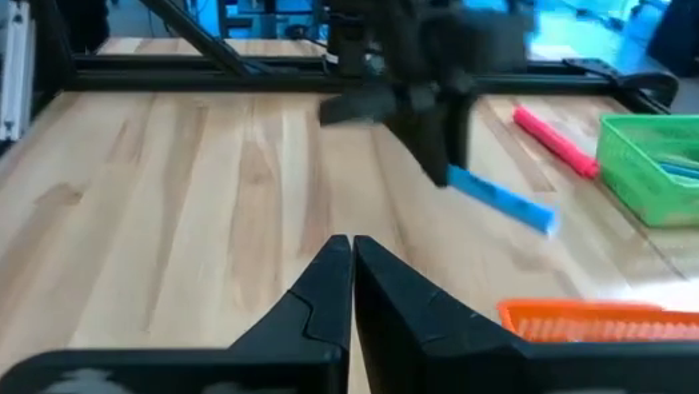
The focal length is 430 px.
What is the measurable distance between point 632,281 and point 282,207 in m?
0.285

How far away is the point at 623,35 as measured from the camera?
11.108ft

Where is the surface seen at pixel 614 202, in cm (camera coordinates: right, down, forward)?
(24.9, 0.5, 42.6)

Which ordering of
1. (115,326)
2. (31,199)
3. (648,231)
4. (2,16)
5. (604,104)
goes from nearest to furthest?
(115,326), (31,199), (648,231), (604,104), (2,16)

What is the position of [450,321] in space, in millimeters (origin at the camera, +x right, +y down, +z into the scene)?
(15, 18, 67)

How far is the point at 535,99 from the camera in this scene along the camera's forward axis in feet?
1.920

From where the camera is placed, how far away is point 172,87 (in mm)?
523

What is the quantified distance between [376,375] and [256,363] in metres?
0.057

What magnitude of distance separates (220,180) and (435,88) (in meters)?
0.211

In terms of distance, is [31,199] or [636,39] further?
[636,39]

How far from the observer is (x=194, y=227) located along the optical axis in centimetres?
35.1

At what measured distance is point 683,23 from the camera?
9.445 feet

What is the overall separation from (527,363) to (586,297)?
1.117 ft

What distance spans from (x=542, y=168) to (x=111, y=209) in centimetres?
41.8

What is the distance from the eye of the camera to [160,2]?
1.522ft

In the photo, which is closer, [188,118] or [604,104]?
[188,118]

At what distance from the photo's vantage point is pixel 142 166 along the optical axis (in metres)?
0.408

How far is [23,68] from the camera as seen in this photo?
0.433m

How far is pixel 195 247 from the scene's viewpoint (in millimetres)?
335

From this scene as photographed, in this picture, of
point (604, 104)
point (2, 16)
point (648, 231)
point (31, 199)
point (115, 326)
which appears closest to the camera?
point (115, 326)

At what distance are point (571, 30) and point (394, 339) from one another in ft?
13.067

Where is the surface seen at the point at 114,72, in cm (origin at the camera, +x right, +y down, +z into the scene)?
(-29.6, -15.6, 51.7)
